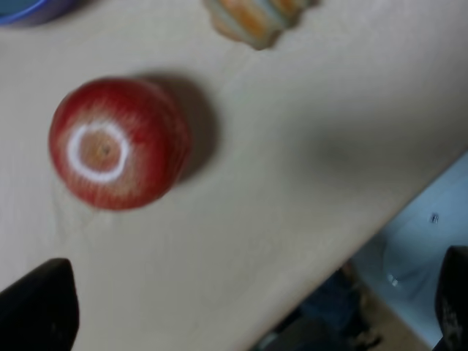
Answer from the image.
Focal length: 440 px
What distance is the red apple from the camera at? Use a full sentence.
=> Looking through the camera, the red apple is about 22.7 cm away.
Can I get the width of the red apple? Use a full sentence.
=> The real-world width of the red apple is close to 7.5 cm.
